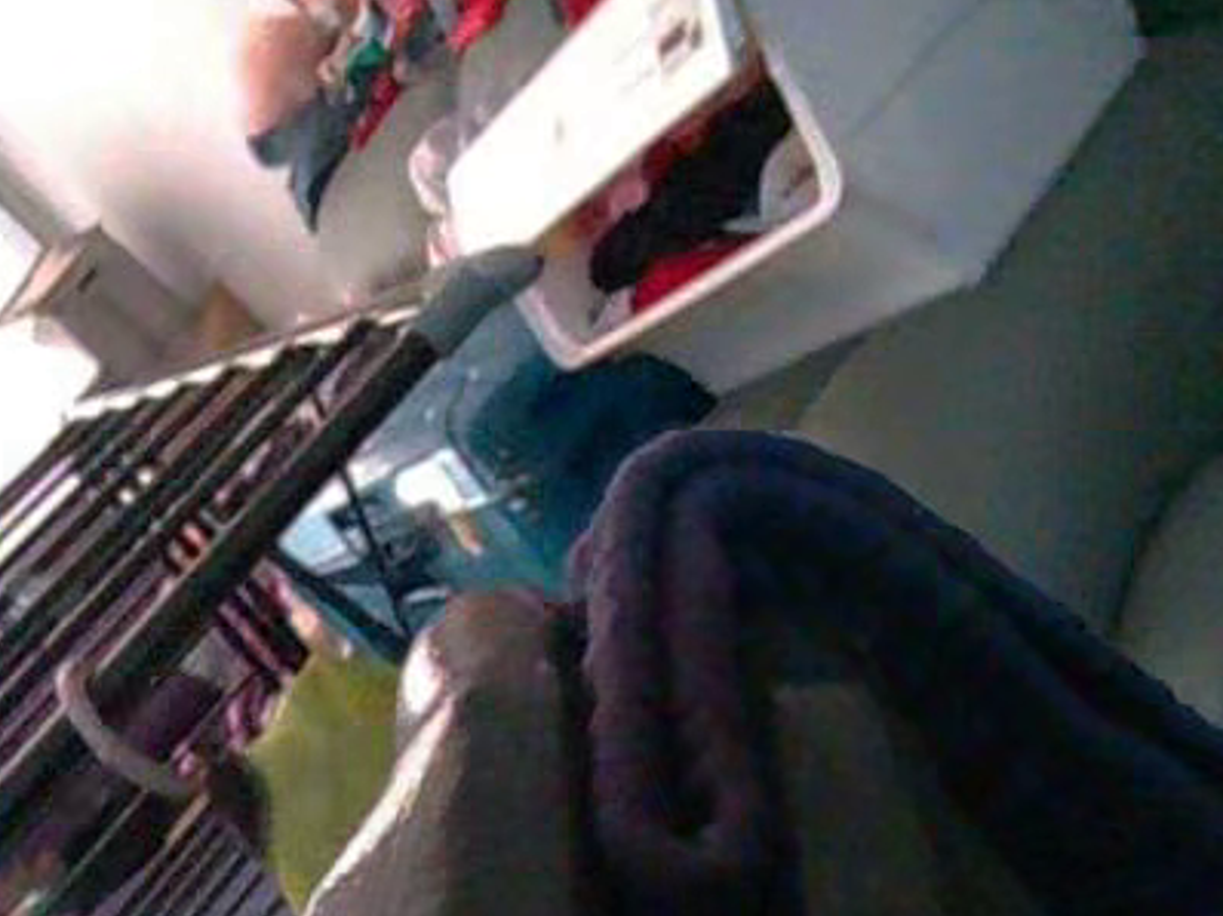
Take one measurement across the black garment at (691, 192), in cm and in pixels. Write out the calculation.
Actual size ≈ 5.8 cm
Opposite edges: (667, 169), (724, 225)
Size in the image = √((724 - 667)² + (225 - 169)²) = 80 px
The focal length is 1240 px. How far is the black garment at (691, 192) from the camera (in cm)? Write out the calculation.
Depth = focal length · actual size / size in the image = 1240 · 5.8 / 80 = 89.9 cm
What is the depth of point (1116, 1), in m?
0.89
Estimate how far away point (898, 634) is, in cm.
9.0
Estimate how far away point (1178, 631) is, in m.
0.64
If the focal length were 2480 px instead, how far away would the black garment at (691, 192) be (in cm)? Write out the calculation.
Depth = focal length · actual size / size in the image = 2480 · 5.8 / 80 = 179.8 cm
